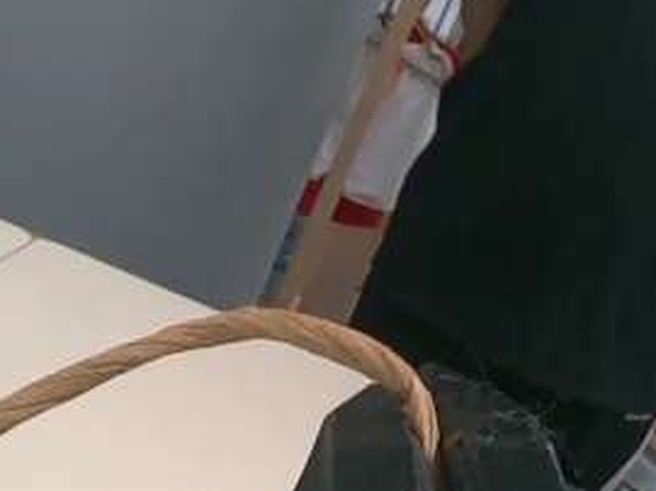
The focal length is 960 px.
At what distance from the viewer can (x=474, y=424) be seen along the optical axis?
0.260 feet

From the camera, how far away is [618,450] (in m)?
0.987

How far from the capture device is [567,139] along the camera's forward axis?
91.2 centimetres

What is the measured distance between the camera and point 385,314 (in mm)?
997

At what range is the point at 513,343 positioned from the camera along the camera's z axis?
0.940 meters

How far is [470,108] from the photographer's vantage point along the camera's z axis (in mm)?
944

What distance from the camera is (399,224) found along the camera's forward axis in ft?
3.242

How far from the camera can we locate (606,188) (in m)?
0.910
